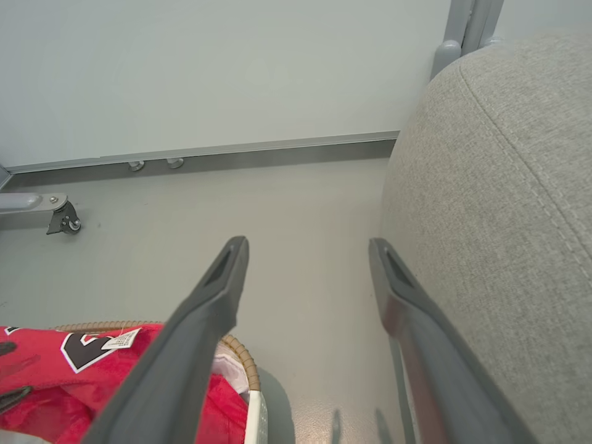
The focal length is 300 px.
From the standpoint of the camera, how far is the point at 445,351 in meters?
0.064

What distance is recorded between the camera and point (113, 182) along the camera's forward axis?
2.561 ft

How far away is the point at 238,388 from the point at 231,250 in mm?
269

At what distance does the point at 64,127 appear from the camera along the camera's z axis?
0.646 meters

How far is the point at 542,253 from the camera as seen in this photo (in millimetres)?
135

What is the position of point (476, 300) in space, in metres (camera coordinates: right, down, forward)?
(0.098, 0.042, 0.159)

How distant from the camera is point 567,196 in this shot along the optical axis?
5.43 inches

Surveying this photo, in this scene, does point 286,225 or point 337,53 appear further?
point 286,225

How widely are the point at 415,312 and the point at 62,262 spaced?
2.476ft

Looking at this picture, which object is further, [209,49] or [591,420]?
[209,49]

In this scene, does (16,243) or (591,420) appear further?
(16,243)

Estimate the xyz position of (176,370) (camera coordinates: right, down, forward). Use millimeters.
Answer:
(-26, 32, 62)

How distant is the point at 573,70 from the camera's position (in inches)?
7.15

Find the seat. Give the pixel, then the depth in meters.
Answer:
[550,216], 0.139 meters

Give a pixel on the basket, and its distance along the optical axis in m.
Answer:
(245, 364), 0.283 m

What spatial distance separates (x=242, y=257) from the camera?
10.3 centimetres

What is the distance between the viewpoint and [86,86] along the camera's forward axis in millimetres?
580

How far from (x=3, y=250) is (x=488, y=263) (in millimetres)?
926

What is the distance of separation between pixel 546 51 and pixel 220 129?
546 millimetres
